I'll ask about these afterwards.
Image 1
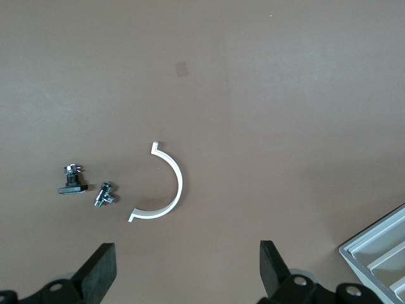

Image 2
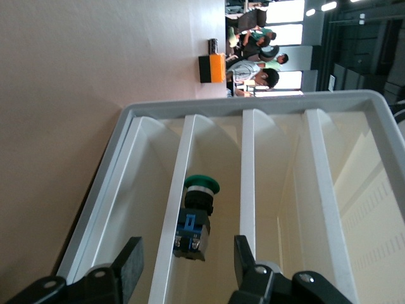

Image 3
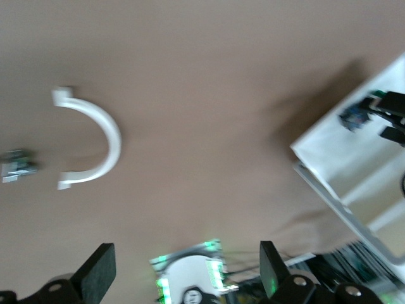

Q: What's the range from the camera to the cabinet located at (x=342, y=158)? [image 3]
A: 51.5 cm
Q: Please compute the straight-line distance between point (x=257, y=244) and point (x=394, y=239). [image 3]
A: 40.0 cm
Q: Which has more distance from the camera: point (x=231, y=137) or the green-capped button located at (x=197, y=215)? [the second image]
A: point (x=231, y=137)
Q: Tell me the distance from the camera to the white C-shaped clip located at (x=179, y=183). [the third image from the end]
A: 55.2 cm
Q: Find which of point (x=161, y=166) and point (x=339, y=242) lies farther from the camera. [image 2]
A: point (x=161, y=166)
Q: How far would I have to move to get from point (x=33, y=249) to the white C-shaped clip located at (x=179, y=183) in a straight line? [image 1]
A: 40.3 cm
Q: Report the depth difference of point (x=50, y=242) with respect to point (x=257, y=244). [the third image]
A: -19.2 cm
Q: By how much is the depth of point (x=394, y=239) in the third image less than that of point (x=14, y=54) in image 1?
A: 11.2 cm
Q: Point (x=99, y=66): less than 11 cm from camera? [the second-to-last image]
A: no
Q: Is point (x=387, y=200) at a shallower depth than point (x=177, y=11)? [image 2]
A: yes
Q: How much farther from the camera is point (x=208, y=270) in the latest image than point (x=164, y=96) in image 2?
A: 24.0 cm
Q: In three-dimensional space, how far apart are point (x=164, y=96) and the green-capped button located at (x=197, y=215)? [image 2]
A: 28.0 cm
